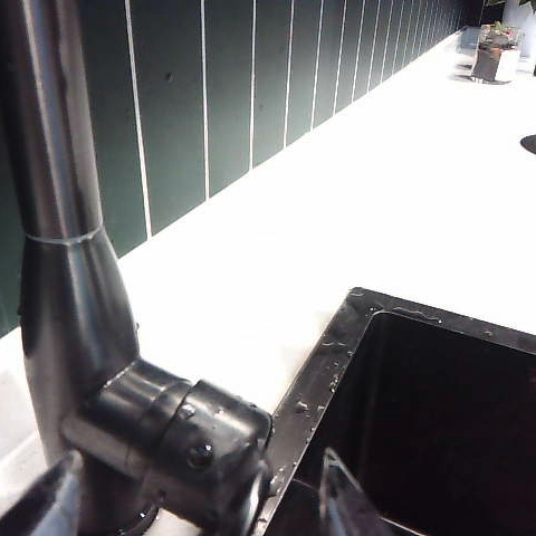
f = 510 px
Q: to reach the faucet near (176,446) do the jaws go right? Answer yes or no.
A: No.
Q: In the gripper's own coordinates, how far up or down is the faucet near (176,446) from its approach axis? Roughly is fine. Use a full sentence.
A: For the arm to point straight at the faucet near (176,446), its up/down shift in the gripper's frame is 2 inches down.
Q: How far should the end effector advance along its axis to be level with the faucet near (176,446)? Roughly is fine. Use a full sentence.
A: Moving straight along its axis, the tool tip reaches the level of the faucet near (176,446) after 2 inches.
